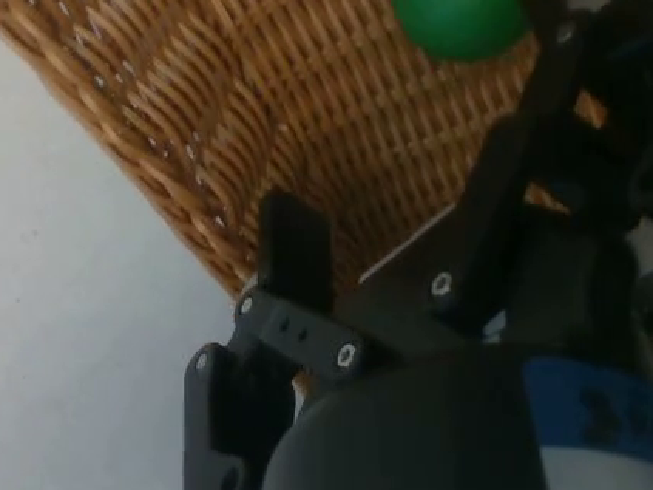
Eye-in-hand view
extra depth of the spot at column 17, row 408 over the spot at column 76, row 61 (cm)	17.5
closer: the spot at column 116, row 254 or the spot at column 425, row 73	spot at column 425, row 73
3D dist the spot at column 116, row 254 to the spot at column 425, row 73 (cm)	14.4
nearest pick (the spot at column 19, row 88, the spot at column 167, row 181)	spot at column 167, row 181
sensor-to-spot at column 37, row 455 distance (cm)	44.8
est. distance the spot at column 19, row 88 to the spot at column 17, row 408 (cm)	17.1
